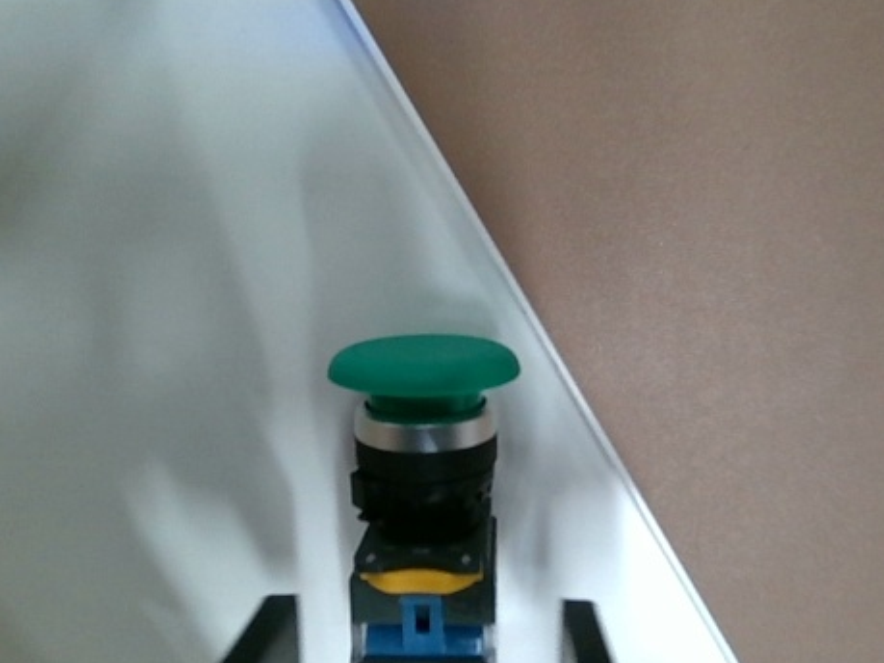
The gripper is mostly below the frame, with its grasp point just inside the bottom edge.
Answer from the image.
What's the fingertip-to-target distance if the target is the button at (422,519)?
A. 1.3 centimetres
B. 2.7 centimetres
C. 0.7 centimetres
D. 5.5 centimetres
B.
